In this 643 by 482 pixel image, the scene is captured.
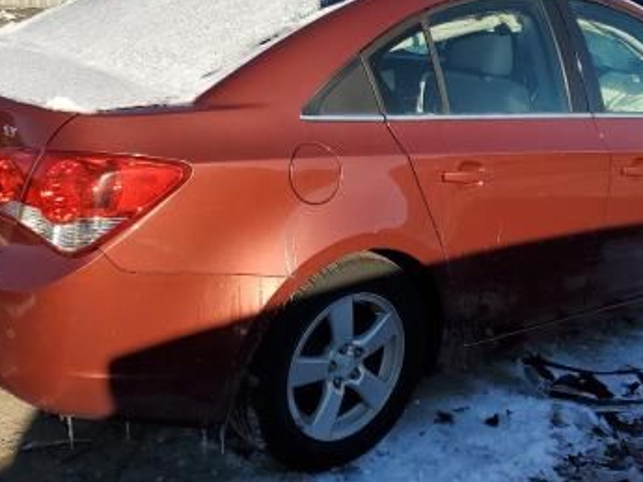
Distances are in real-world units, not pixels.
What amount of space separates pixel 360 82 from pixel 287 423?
3.58 feet

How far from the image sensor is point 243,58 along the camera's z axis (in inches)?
115

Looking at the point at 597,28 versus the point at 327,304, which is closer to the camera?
the point at 327,304

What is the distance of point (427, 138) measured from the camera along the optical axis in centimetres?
307

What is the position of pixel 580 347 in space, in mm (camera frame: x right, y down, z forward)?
(1155, 473, 4193)

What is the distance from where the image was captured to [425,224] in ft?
9.98

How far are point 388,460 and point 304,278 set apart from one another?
32.3 inches

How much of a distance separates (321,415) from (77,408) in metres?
0.80

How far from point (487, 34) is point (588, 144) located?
1.85ft

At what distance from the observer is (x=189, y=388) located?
2753mm

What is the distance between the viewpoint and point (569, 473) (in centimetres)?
323

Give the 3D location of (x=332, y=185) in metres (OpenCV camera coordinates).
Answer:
(0.03, -0.17, 2.81)

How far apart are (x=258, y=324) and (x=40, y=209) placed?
2.25 ft

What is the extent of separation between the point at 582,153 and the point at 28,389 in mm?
2099

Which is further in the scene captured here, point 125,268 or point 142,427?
point 142,427

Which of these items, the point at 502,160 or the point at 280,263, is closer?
the point at 280,263

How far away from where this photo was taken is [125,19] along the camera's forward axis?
3.49 metres

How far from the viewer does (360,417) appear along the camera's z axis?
3.19 metres

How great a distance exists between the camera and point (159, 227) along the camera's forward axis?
8.41 ft

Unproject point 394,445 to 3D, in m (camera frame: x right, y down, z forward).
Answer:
(0.26, 0.72, 3.33)

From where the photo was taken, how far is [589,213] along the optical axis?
3.55m
